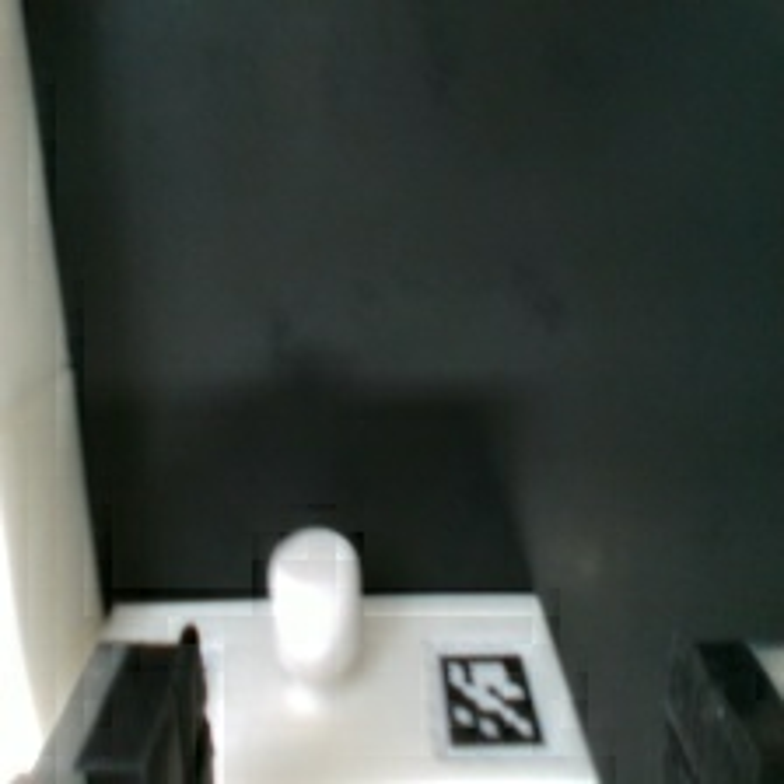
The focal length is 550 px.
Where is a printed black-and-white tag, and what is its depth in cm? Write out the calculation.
Location: (484, 698)
Opposite edges: (441, 704), (531, 699)
Span in the image = sqrt((531 - 441)^2 + (704 - 699)^2) = 90 px
Real span: about 2.1 cm
Depth = focal length * real span / span in the image = 550 * 2.1 / 90 = 12.8 cm
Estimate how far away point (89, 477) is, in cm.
14.2
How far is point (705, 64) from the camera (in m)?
0.13
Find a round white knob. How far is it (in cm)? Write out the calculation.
Location: (313, 582)
Opposite edges: (274, 607), (358, 607)
Span in the image = 358 - 274 = 84 px
Real span: about 1.8 cm
Depth = focal length * real span / span in the image = 550 * 1.8 / 84 = 11.8 cm
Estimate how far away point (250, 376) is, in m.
0.14
